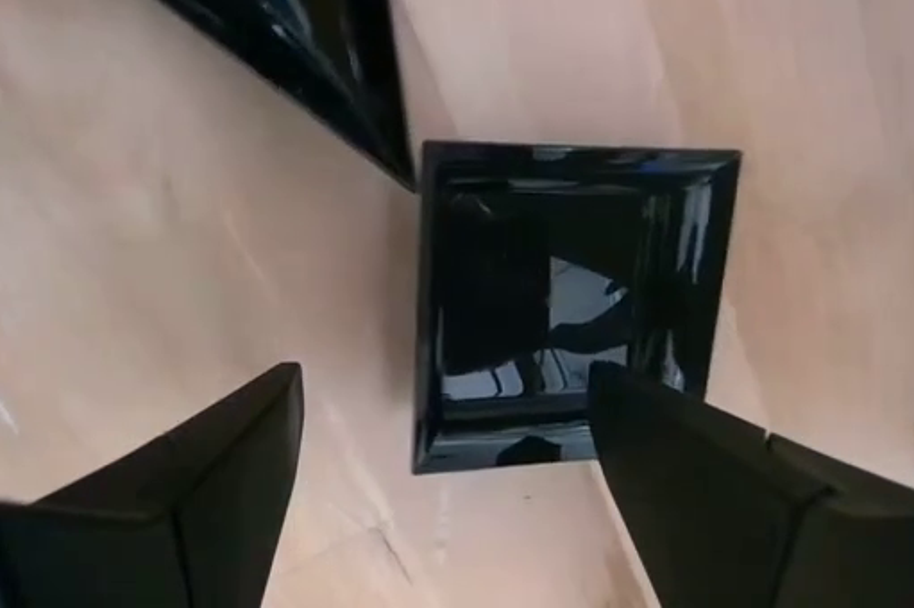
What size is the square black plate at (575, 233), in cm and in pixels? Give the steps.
Actual span ≈ 6.6 cm
Edges: (572, 458), (581, 147)
Apparent span = sqrt((581 - 572)^2 + (458 - 147)^2) = 311 px
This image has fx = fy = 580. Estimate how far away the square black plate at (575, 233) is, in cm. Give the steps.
Distance from the camera = focal length * actual span / apparent span = 580 * 6.6 / 311 = 12.3 cm
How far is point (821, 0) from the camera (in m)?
0.124
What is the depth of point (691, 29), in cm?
11.9
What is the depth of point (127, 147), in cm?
10.4
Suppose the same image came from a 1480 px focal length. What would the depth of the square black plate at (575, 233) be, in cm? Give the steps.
Distance from the camera = focal length * actual span / apparent span = 1480 * 6.6 / 311 = 31.4 cm
